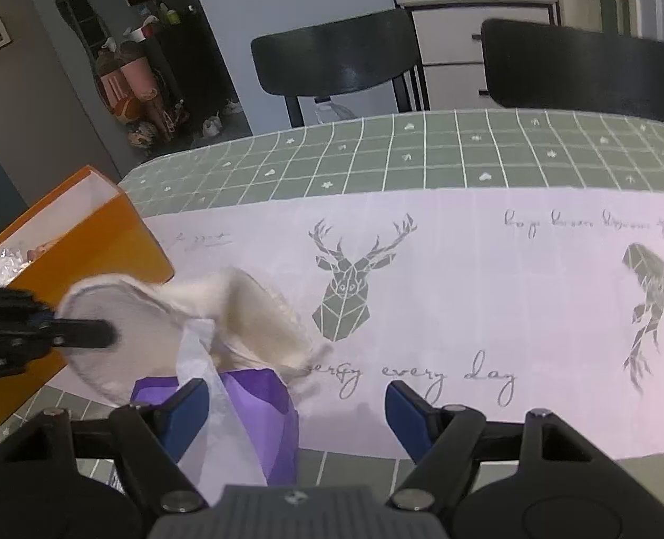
1. Report the depth value at the spot at pixel (200, 98).
2.855 metres
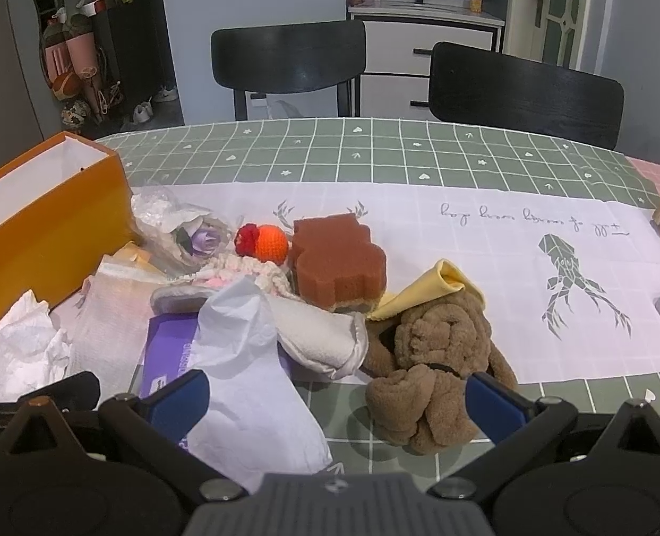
2. Report the depth value at the spot at pixel (538, 407).
0.087 metres
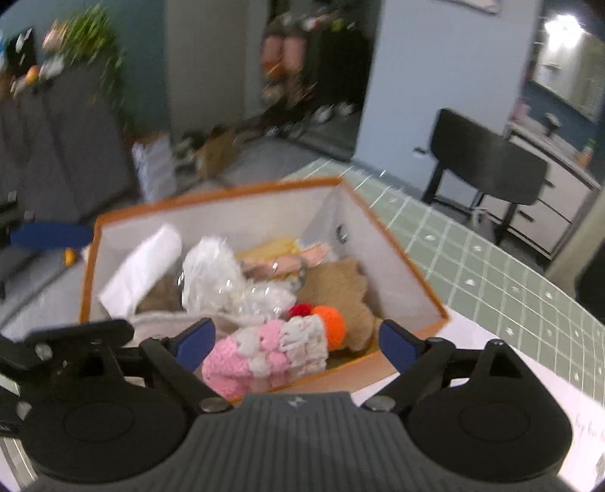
3. Report the depth value at the spot at pixel (313, 78).
2.360 metres
